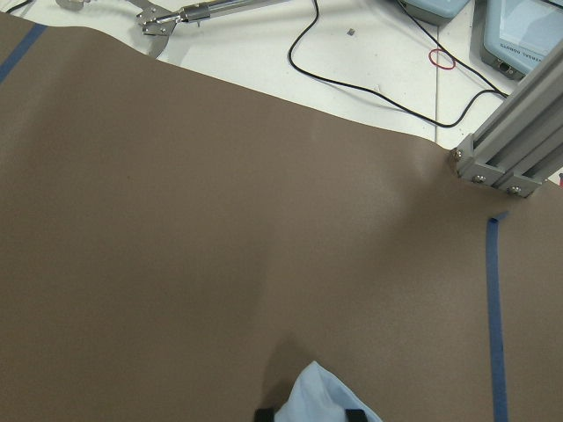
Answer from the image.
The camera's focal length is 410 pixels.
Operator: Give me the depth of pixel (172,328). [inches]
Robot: 9.6
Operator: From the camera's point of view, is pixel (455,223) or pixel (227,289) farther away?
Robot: pixel (455,223)
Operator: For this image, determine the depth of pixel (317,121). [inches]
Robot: 13.7
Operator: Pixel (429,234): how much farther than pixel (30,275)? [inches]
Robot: 2.9
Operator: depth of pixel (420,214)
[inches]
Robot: 12.7
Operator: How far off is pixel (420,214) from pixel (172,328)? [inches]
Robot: 8.0
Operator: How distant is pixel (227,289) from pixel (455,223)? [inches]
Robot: 7.4
